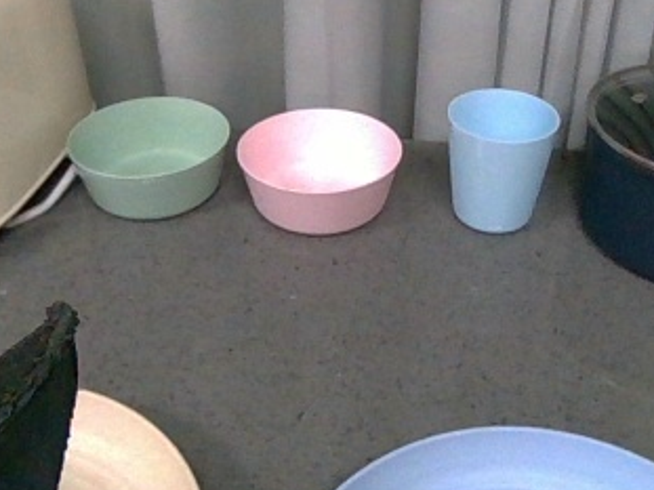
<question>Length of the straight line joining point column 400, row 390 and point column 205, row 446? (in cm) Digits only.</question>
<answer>10.8</answer>
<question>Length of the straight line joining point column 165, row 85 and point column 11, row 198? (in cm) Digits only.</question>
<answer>19.2</answer>
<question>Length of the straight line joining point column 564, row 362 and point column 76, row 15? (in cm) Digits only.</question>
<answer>47.7</answer>
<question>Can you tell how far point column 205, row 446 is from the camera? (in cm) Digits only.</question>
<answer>43.6</answer>
